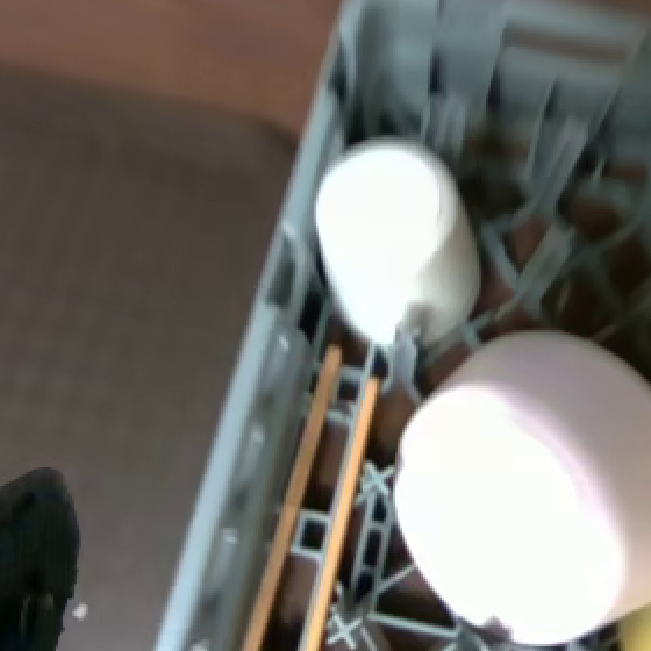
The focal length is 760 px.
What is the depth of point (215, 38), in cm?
44.1
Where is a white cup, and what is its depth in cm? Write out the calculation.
Position in the image: (545, 503)
Opposite edges: (476, 352), (603, 621)
Apparent size = √((603 − 476)² + (621 − 352)²) = 297 px
Real size ≈ 10.2 cm
Depth = focal length × real size / apparent size = 760 × 10.2 / 297 = 26.1 cm
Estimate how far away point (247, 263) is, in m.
0.395
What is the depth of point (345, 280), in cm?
30.9
